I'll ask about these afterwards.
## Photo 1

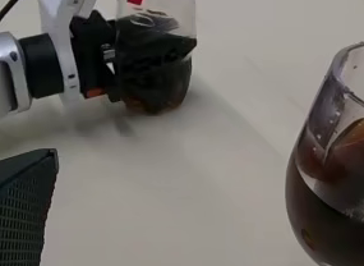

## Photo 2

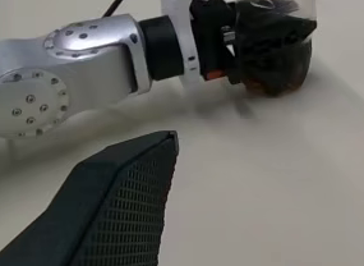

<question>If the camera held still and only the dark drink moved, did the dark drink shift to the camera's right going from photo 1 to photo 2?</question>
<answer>yes</answer>
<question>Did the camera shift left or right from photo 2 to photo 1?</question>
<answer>right</answer>
